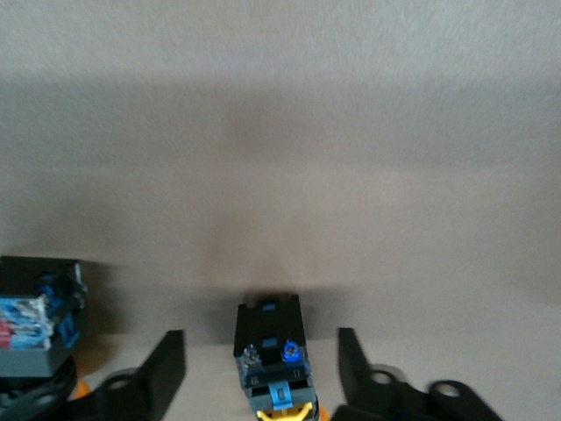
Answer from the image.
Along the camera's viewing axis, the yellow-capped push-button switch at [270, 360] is 13.7 centimeters out.
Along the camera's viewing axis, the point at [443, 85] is 12.8 centimeters out.
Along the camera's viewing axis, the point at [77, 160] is 13.1 centimeters out.
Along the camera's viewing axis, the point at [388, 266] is 15.9 centimeters out.
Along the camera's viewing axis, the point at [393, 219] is 15.0 centimeters out.
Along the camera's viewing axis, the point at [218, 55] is 11.9 centimeters out.
